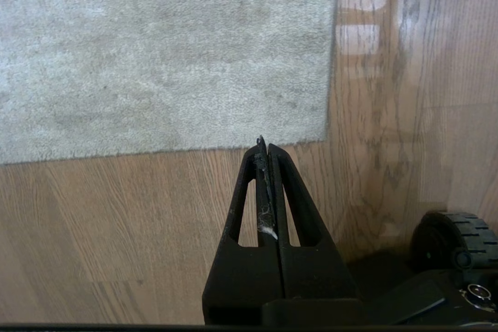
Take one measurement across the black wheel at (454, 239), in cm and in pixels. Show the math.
Real span: about 13.5 cm
Endpoints: (411, 241), (497, 239)
Span in pixels = sqrt((497 - 411)^2 + (241 - 239)^2) = 86 px
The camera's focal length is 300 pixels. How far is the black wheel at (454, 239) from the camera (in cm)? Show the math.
Depth = focal length * real span / span in pixels = 300 * 13.5 / 86 = 47.1 cm
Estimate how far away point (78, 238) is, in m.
0.58
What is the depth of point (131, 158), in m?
0.51
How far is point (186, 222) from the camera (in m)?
0.56
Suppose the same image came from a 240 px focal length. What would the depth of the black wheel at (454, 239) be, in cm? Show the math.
Depth = focal length * real span / span in pixels = 240 * 13.5 / 86 = 37.7 cm
